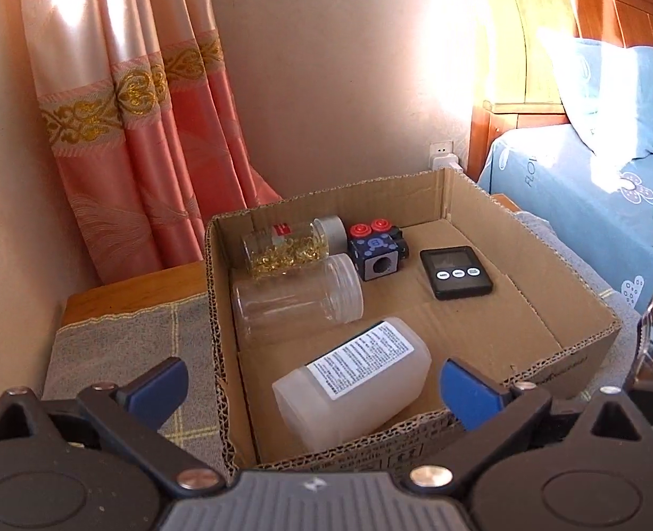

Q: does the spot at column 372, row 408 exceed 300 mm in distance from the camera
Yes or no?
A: No.
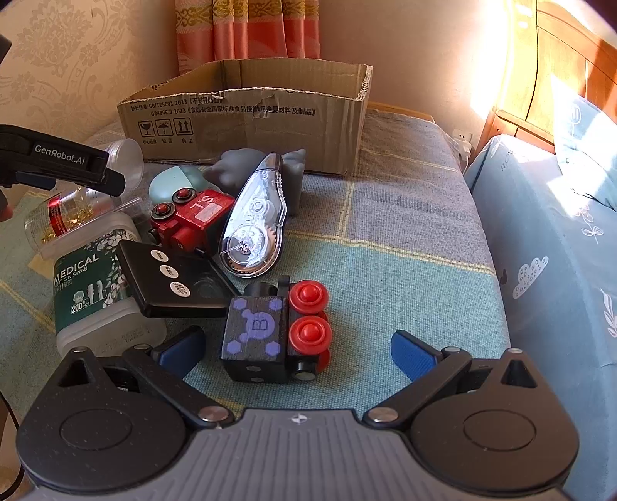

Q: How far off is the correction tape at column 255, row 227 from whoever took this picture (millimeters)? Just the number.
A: 178
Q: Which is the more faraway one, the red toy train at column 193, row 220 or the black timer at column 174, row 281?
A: red toy train
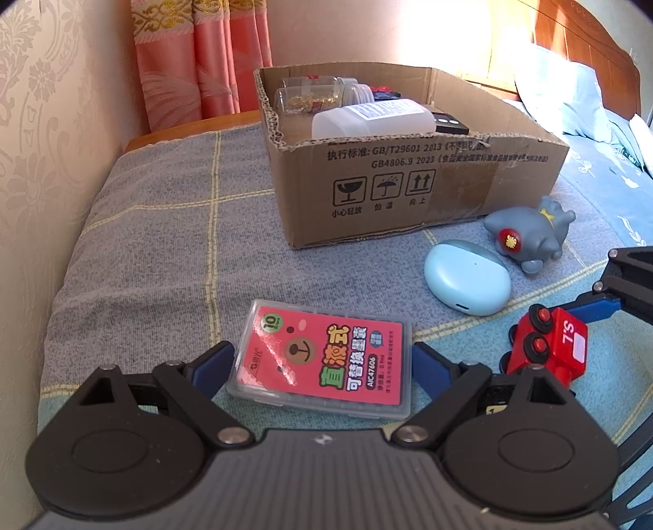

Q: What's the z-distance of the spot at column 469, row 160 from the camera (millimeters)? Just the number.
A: 176
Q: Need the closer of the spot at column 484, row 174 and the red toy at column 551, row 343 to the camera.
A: red toy at column 551, row 343
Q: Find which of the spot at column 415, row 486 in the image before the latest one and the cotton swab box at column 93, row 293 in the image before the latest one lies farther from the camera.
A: cotton swab box at column 93, row 293 in the image before the latest one
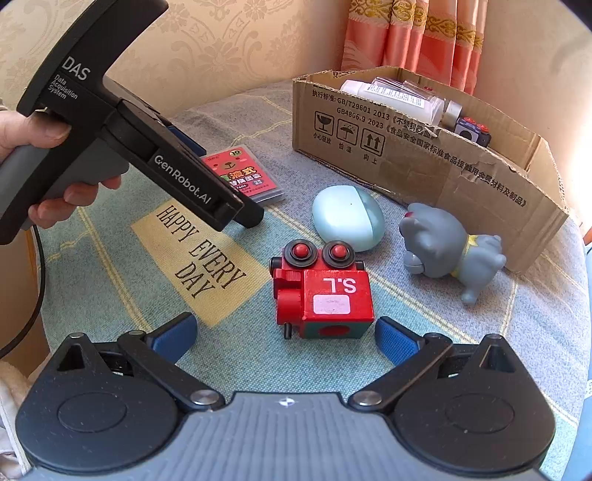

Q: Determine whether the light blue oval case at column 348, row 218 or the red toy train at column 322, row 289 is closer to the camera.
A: red toy train
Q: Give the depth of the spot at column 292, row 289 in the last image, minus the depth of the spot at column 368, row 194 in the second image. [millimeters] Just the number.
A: -102
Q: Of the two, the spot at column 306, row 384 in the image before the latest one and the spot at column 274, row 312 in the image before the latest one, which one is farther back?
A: spot at column 274, row 312 in the image before the latest one
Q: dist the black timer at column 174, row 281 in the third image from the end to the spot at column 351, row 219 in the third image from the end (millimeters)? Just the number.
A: 143
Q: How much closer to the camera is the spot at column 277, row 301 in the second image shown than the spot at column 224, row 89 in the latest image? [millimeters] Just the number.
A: 246
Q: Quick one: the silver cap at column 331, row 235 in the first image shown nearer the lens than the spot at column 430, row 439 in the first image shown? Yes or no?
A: No.
